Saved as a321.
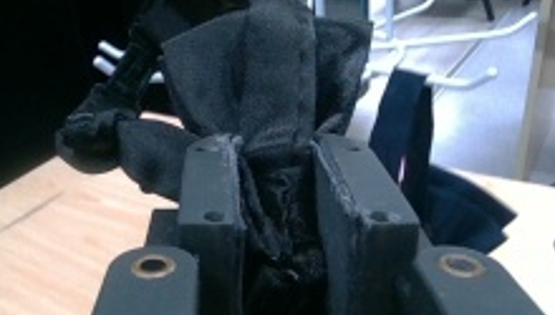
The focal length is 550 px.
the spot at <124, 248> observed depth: 18.7 in.
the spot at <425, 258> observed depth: 3.0 in.
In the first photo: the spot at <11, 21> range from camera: 47.4 in.
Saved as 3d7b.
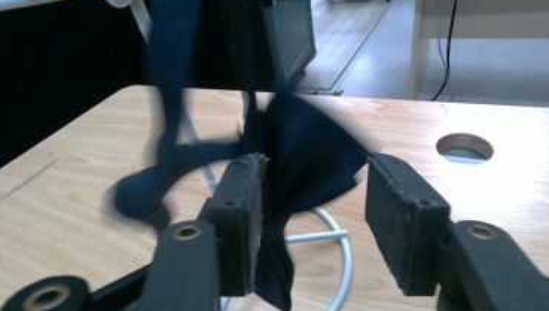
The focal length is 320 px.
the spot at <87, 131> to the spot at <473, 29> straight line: 52.3 in.
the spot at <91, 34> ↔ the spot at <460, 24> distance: 53.1 in.
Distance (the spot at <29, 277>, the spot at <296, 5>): 71.4 in.
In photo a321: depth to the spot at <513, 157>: 72.3 in.
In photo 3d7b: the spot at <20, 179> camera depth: 16.4 in.
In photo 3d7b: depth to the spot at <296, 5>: 70.9 in.
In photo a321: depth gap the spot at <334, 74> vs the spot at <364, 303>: 1.9 in.
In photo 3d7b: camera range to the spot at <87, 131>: 19.1 in.
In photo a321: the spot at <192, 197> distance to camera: 3.2 in.
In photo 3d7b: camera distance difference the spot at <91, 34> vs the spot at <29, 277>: 34.5 in.
